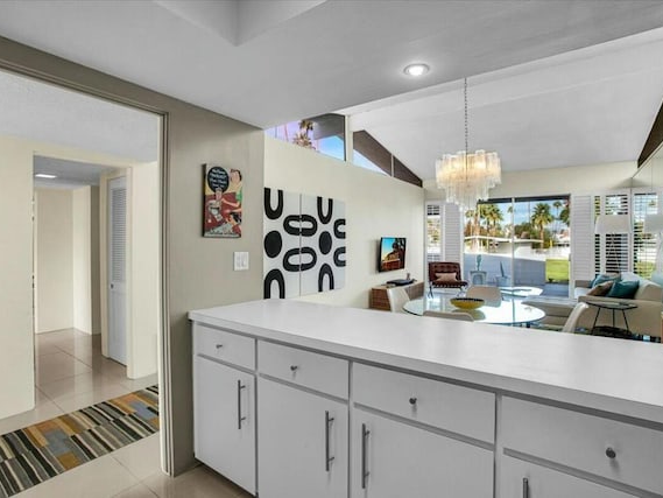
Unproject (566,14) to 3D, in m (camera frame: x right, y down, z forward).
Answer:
(0.85, -0.85, 1.35)

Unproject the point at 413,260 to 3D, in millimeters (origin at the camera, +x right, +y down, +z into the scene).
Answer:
(1694, 243, 7691)

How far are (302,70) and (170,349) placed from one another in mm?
1649

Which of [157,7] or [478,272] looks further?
[478,272]

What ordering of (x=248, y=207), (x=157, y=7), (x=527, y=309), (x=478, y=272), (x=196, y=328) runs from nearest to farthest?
1. (x=157, y=7)
2. (x=196, y=328)
3. (x=248, y=207)
4. (x=527, y=309)
5. (x=478, y=272)

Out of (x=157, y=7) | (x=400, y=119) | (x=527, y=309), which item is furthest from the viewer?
(x=400, y=119)

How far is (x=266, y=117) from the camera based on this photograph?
7.89 feet

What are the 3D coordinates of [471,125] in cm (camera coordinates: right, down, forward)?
(227, -201, 603)

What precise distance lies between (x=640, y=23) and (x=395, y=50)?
922 millimetres

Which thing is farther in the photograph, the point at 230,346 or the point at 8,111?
the point at 8,111

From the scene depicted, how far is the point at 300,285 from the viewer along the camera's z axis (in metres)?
4.35

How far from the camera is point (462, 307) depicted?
336 cm

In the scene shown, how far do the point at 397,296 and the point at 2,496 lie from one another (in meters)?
3.28

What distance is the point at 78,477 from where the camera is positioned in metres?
2.13

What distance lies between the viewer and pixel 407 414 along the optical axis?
130cm

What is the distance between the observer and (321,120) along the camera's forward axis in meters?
5.09

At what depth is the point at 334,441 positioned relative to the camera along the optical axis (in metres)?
1.48

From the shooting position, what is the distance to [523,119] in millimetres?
5733

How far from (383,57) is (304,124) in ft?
10.7

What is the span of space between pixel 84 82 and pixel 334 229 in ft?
11.6

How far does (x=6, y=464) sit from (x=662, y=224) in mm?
4828

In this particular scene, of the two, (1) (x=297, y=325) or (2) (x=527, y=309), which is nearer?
(1) (x=297, y=325)

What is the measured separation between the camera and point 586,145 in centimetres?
610
